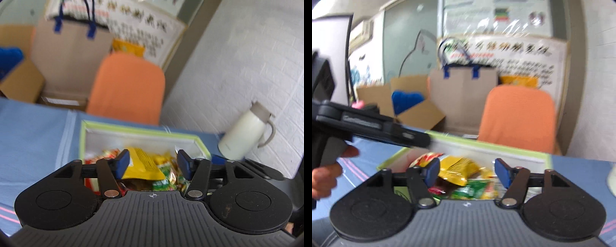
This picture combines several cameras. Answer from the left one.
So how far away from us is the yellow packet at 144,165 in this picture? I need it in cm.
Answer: 23.6 centimetres
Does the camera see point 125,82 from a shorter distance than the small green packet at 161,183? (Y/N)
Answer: N
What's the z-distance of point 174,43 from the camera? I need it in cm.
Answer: 92.0 centimetres
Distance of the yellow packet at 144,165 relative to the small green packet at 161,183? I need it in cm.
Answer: 4.6 centimetres
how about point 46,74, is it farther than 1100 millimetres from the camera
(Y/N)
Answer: N
